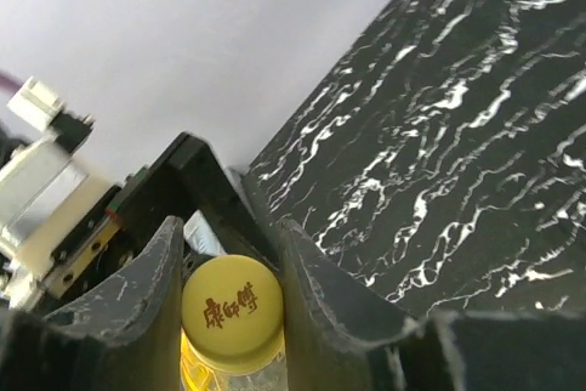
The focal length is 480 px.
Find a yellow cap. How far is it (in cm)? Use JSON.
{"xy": [232, 295], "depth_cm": 13.1}
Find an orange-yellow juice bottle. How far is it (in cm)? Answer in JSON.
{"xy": [232, 364], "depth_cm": 12.5}
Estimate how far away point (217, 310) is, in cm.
12.9
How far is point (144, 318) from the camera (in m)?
0.075
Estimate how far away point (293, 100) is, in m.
0.808
